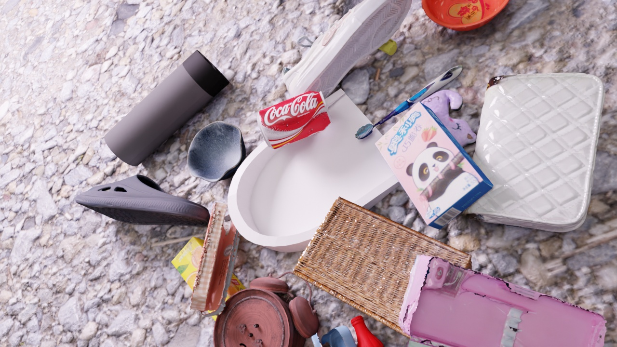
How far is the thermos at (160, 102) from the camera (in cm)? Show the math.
Edge pixels: (115, 155), (213, 65)
Real span across the view ≈ 24.9 cm
Apparent span = sqrt((213 - 115)^2 + (155 - 65)^2) = 133 px
Focal length ≈ 440 px
Depth = focal length * real span / apparent span = 440 * 24.9 / 133 = 82.4 cm
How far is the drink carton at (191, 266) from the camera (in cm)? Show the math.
Edge pixels: (182, 248), (228, 298)
Real span across the view ≈ 10.6 cm
Apparent span = sqrt((228 - 182)^2 + (298 - 248)^2) = 68 px
Depth = focal length * real span / apparent span = 440 * 10.6 / 68 = 68.6 cm
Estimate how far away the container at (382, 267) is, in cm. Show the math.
Edge pixels: (341, 198), (468, 268)
Real span across the view ≈ 18.1 cm
Apparent span = sqrt((468 - 341)^2 + (268 - 198)^2) = 145 px
Depth = focal length * real span / apparent span = 440 * 18.1 / 145 = 54.9 cm
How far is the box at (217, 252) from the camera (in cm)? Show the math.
Edge pixels: (225, 204), (201, 312)
Real span across the view ≈ 16.6 cm
Apparent span = sqrt((225 - 201)^2 + (312 - 204)^2) = 111 px
Depth = focal length * real span / apparent span = 440 * 16.6 / 111 = 65.8 cm
